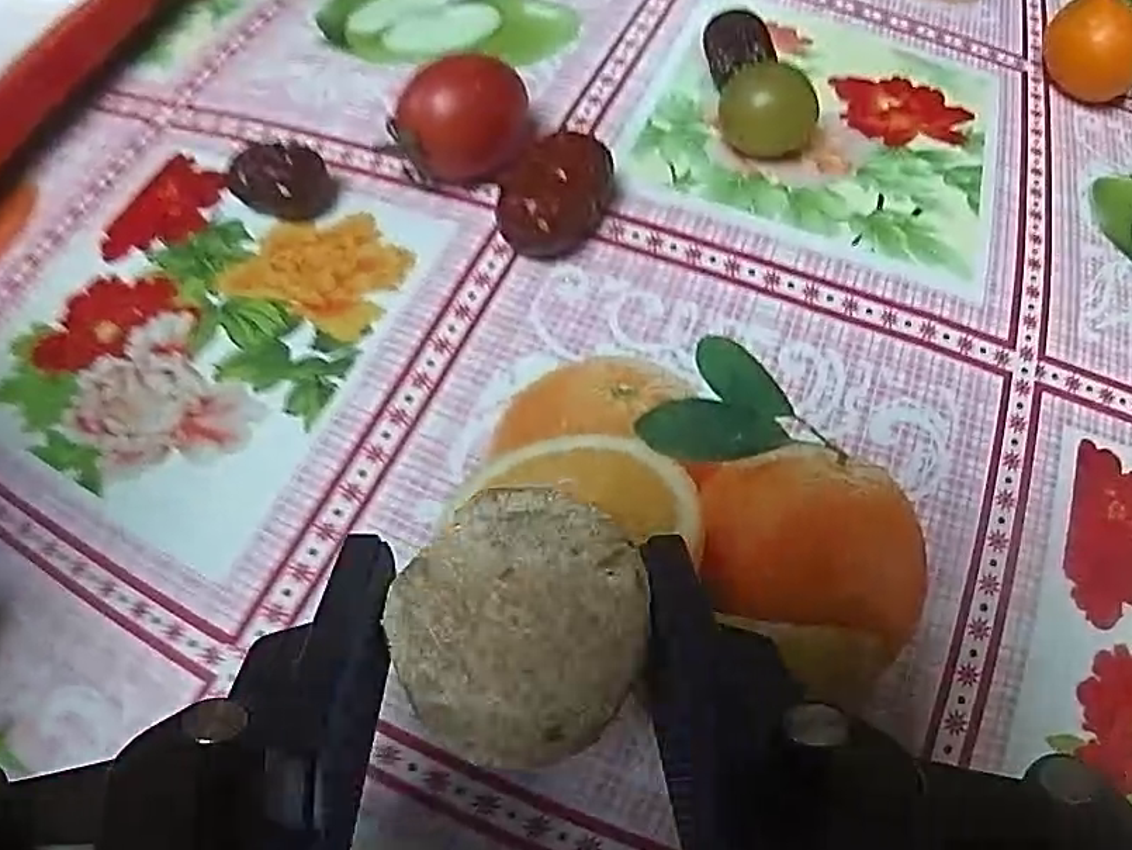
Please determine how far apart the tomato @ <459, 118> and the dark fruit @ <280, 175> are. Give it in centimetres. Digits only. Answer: 4.6
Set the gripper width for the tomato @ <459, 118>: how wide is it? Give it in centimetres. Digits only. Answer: 3.2
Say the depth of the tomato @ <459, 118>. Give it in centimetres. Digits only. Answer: 19.2
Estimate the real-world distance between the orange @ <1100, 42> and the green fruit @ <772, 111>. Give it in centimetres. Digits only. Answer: 11.3
